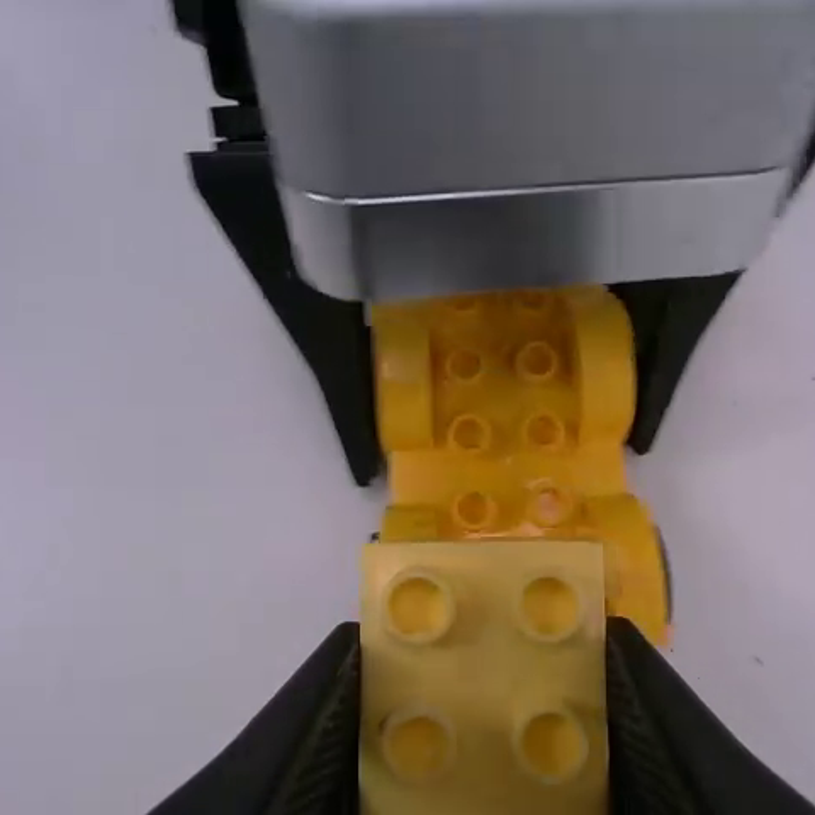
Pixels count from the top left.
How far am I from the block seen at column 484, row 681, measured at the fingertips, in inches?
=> 0.3 inches in a straight line.
